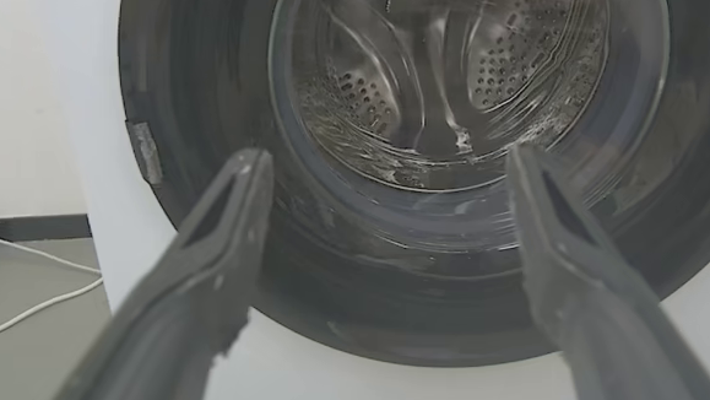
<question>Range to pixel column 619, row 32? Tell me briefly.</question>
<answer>The distance between the lens and pixel column 619, row 32 is 45.3 centimeters.</answer>
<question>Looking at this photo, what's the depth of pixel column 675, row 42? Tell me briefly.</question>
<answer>From the viewpoint of this photo, pixel column 675, row 42 is 41.9 centimeters away.</answer>
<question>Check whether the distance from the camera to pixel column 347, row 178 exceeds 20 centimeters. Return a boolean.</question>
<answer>true</answer>
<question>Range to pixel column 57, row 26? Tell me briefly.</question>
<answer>Looking through the camera, pixel column 57, row 26 is about 42.4 centimeters away.</answer>
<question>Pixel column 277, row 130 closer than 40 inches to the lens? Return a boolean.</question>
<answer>true</answer>
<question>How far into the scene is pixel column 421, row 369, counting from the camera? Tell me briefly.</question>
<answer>Relative to the camera, pixel column 421, row 369 sits at a depth of 58.9 centimeters.</answer>
